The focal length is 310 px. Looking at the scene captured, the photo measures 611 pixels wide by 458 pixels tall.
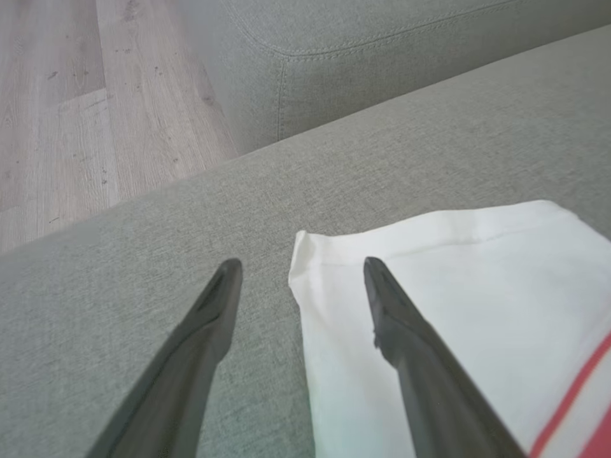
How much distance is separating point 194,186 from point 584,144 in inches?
9.09

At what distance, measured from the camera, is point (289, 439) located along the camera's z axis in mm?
110

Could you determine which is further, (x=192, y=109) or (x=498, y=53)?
(x=192, y=109)

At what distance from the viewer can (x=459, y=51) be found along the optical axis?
334 millimetres

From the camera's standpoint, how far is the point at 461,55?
1.107ft

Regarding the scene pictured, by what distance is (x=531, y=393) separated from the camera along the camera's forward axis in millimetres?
107

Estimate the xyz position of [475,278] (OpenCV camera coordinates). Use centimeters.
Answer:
(7.4, 2.2, 13.4)

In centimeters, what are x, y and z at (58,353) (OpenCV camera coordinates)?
(-11.6, 5.8, 13.7)

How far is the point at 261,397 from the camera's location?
0.389 ft

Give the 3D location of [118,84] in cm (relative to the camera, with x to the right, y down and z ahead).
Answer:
(-50.0, -38.7, 82.1)

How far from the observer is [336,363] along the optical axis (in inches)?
4.71

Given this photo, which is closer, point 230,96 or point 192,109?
point 230,96

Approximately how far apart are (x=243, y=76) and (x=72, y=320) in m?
0.294

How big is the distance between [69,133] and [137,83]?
215mm

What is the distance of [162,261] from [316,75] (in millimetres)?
238

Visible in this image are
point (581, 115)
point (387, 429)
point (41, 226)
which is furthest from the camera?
point (41, 226)

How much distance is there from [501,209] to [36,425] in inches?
9.10

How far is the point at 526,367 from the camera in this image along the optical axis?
0.368 ft

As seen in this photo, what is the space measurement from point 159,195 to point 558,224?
0.219 metres

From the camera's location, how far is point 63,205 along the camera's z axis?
640 millimetres

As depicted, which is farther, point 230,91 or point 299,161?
point 230,91

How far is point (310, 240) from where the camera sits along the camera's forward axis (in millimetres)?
154

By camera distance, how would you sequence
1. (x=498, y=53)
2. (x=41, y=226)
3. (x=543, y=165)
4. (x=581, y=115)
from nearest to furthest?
(x=543, y=165) < (x=581, y=115) < (x=498, y=53) < (x=41, y=226)
